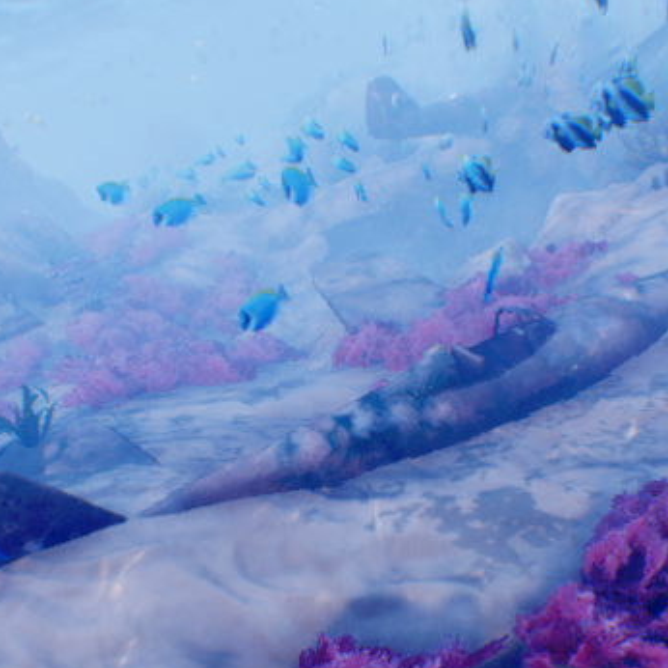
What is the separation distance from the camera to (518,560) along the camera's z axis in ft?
16.7

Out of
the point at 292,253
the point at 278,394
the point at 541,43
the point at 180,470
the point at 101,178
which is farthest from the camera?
the point at 101,178

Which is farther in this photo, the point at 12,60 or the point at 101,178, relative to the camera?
the point at 101,178

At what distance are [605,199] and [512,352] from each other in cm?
589

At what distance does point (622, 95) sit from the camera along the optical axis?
6496mm

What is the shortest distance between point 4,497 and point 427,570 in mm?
3789

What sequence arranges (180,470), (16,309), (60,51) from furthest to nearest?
(60,51)
(16,309)
(180,470)

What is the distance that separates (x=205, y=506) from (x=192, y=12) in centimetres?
6141

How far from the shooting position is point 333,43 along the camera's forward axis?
200 feet

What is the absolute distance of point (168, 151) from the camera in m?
43.6

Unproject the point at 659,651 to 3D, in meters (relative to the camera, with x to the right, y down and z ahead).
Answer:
(2.02, 1.98, 3.62)

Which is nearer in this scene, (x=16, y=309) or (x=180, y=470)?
(x=180, y=470)

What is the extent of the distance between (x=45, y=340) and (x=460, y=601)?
12.3 metres

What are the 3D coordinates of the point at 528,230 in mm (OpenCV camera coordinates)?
(6171, -3121, 20348)

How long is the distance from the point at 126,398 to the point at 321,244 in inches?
472

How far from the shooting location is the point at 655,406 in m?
7.10

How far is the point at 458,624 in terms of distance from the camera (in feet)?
14.9

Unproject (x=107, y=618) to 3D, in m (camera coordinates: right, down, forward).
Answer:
(-1.86, 2.34, 4.76)

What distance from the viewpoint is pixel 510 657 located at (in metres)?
4.19

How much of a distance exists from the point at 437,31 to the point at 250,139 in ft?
74.1

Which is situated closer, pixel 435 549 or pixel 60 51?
pixel 435 549

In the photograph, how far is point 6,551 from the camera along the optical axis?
5462 millimetres

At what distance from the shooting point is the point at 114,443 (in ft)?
25.3
